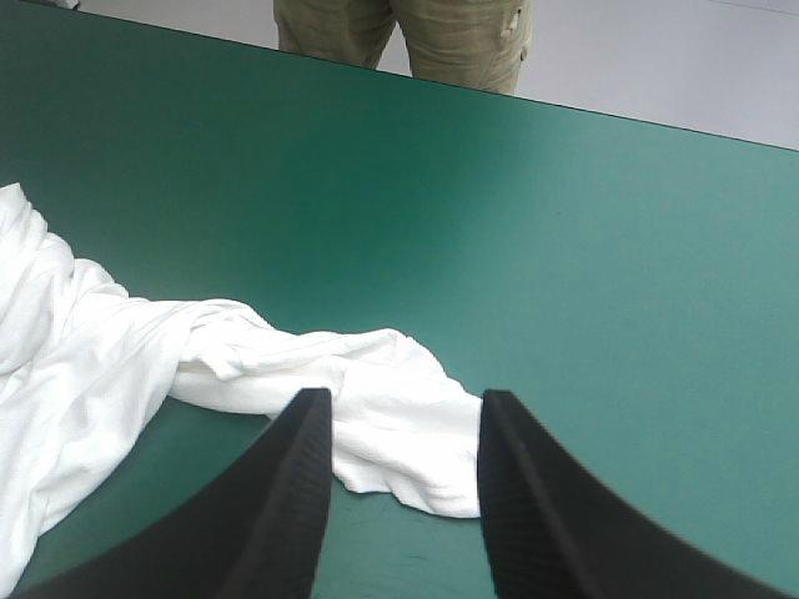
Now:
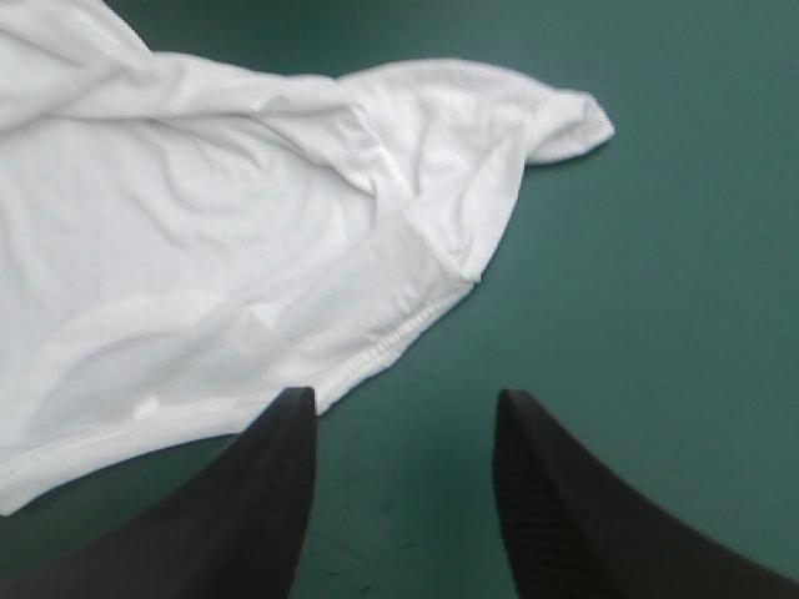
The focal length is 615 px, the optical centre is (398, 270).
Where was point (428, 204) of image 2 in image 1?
[455, 414]
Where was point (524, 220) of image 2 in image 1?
hidden
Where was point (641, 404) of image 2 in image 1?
out of view
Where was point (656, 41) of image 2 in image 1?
[648, 297]
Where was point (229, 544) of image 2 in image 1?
on the gripper
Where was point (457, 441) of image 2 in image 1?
out of view
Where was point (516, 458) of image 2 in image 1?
on the gripper
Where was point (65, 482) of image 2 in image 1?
out of view
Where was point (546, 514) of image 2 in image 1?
on the gripper
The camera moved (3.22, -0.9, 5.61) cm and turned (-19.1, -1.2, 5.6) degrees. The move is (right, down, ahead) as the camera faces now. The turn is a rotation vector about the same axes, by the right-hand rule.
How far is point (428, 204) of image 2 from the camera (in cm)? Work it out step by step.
In image 1: (455, 414)
Lens distortion: small
Without the rotation = (455, 414) rotated by (19.1, 1.2, -5.6) degrees = (470, 200)
Shift in x = 470 - 428 = 42 px
Pixels from centre = 470 - 398 = 72 px
Depth = (focal length · move right - pixels from centre · move ahead) / shift = (615 · 3.22 - 72 · 5.61) / 42 = (1980.3 - 403.92) / 42 = 1576.38 / 42 = 37.5 cm
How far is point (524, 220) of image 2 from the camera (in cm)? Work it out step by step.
In image 1: hidden, so can't triangulate
Depth by eye ≈ 38.0 cm
